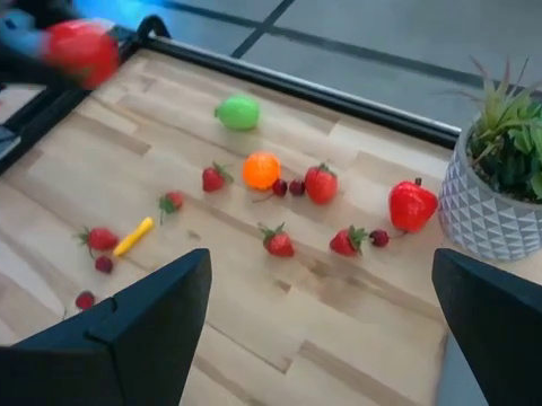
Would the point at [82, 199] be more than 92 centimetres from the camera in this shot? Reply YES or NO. NO
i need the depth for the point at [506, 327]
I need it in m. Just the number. 0.074
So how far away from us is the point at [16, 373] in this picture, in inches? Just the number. 1.6
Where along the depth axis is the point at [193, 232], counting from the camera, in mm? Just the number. 508
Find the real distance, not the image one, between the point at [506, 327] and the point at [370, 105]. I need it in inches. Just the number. 20.5
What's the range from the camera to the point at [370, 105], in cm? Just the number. 55.4
